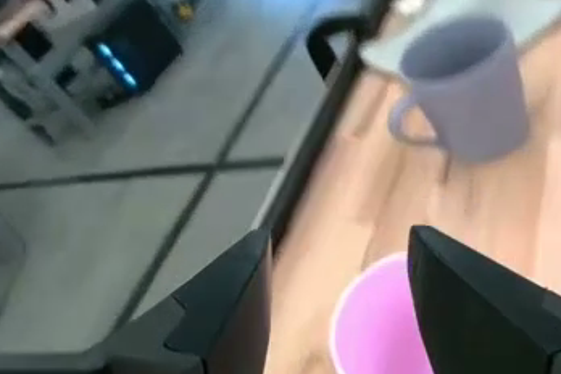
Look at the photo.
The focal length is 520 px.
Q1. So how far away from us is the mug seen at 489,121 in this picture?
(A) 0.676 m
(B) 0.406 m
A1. B

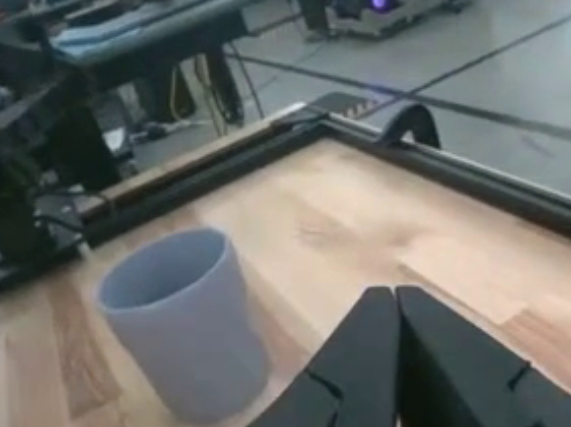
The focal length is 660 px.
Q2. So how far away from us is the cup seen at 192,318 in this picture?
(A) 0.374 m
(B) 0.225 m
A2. A

